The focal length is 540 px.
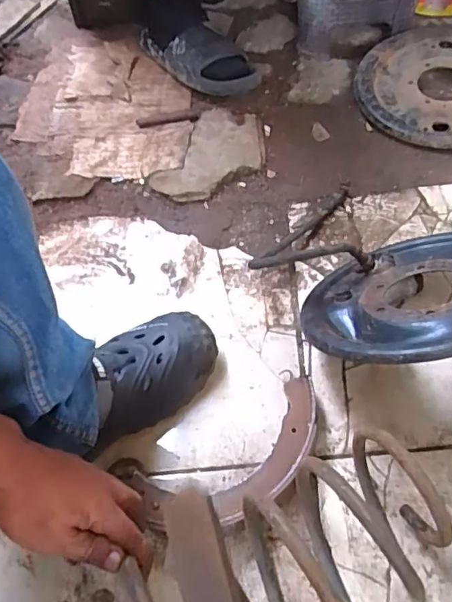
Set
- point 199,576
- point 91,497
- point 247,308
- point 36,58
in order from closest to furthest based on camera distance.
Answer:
point 199,576, point 91,497, point 247,308, point 36,58

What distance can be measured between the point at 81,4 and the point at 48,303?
92.2cm

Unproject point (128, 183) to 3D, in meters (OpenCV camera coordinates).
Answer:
(-0.150, -0.187, 0.862)

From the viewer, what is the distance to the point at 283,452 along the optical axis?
1.829 ft

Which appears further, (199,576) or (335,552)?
(335,552)

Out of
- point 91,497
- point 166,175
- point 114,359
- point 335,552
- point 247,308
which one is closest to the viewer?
point 91,497

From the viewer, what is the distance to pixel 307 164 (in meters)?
0.843

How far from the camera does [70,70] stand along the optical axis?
1.052 meters

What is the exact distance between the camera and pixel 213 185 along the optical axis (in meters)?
0.834

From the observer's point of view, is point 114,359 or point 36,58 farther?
point 36,58

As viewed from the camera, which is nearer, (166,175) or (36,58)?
(166,175)

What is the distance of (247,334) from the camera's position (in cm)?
67.2

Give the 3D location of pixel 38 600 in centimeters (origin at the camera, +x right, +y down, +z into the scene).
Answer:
(-16.8, 27.3, 53.4)

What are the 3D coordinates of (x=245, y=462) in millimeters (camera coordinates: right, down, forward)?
(23, 168, 578)

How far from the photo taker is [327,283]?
0.651 metres

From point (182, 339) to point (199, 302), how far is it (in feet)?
0.349

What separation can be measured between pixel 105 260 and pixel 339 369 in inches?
14.41

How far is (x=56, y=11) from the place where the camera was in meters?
1.222

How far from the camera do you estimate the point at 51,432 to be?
50.4cm

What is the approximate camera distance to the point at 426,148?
0.822 meters

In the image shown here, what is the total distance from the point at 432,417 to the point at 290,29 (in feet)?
2.875

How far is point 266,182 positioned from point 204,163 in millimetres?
102

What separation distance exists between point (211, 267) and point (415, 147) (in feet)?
1.276
